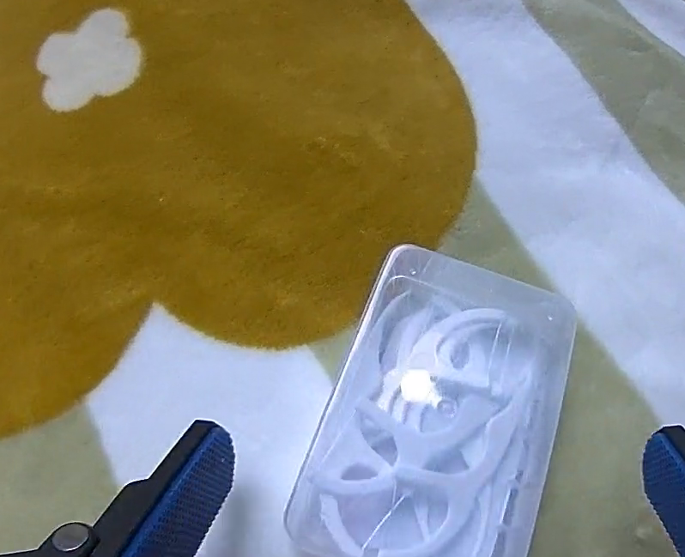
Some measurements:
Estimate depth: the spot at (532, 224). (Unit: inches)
about 5.9 inches
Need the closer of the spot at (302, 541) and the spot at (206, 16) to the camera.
the spot at (302, 541)
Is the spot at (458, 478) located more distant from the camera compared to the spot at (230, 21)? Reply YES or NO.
NO
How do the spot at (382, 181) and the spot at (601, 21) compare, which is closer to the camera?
the spot at (382, 181)
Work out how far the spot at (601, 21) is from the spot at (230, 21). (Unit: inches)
about 6.0 inches
